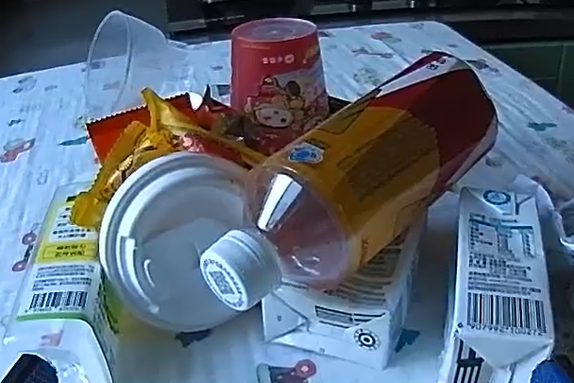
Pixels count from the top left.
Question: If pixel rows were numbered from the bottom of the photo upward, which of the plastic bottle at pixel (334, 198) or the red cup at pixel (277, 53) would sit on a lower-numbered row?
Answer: The plastic bottle.

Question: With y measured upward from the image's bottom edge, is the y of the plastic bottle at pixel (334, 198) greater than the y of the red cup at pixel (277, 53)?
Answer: No.

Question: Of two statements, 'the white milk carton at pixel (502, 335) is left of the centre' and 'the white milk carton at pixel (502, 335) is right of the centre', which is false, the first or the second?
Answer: The first.

